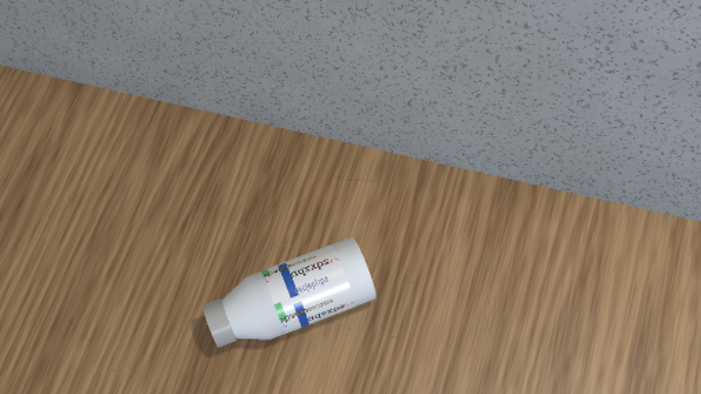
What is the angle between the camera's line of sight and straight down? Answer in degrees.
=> 29 deg
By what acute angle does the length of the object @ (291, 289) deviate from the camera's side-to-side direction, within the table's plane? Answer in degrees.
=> 21 deg
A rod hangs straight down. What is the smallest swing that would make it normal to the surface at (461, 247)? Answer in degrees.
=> 0 deg
